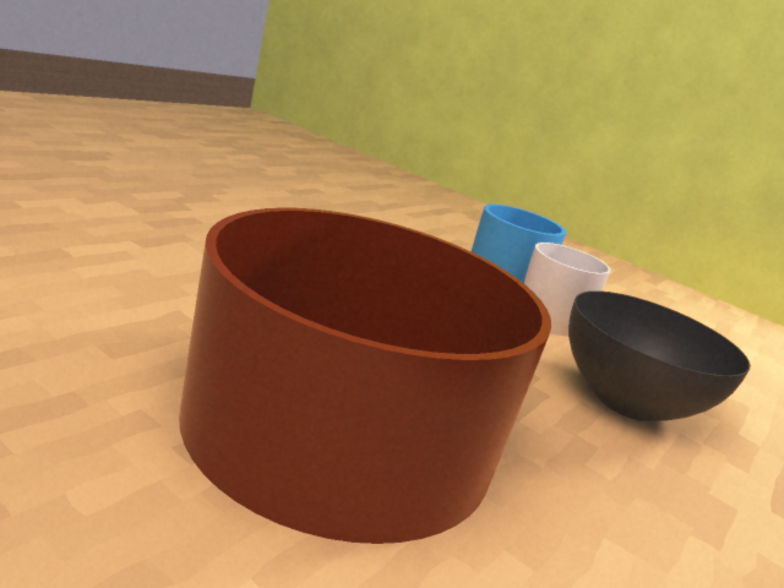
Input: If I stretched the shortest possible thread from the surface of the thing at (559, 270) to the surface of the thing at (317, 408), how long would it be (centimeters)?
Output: about 16 centimeters
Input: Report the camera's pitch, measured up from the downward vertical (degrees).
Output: about 68 deg
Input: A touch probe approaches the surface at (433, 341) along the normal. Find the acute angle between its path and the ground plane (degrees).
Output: about 1 deg
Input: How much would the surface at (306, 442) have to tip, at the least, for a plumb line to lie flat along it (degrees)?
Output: about 1 deg
